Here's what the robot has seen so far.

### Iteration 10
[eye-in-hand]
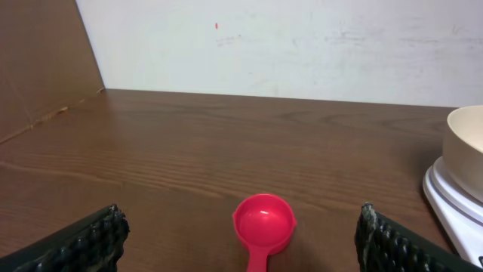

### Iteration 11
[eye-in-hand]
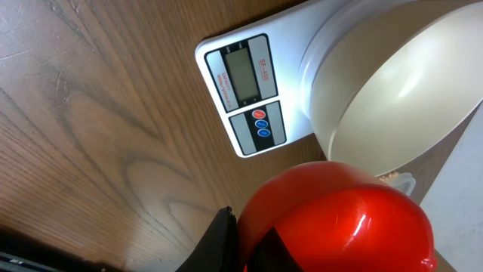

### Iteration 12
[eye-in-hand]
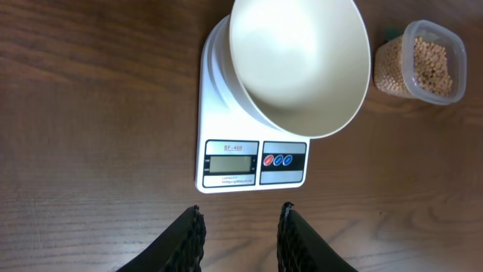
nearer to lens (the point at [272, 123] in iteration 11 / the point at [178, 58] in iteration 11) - The point at [178, 58] in iteration 11.
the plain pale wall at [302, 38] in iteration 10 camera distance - 53.3 cm.
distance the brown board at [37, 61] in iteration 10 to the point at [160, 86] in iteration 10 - 26.2 cm.
